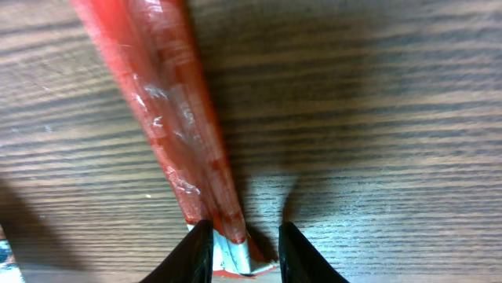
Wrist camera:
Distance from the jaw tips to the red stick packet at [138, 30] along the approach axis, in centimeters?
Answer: 0.8
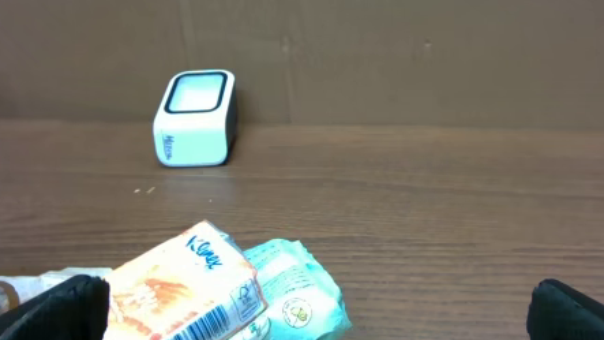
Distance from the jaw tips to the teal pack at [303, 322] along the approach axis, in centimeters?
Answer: 6.6
